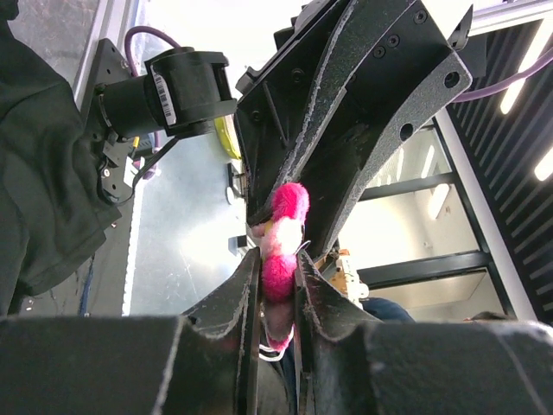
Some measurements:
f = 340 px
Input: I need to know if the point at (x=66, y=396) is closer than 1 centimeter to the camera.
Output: No
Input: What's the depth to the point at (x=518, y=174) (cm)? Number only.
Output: 309.3
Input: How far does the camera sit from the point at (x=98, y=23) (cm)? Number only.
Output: 41.3
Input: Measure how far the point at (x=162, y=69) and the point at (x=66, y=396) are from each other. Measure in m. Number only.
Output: 0.353
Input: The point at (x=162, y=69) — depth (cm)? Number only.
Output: 33.1
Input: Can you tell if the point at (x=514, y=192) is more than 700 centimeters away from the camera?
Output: No
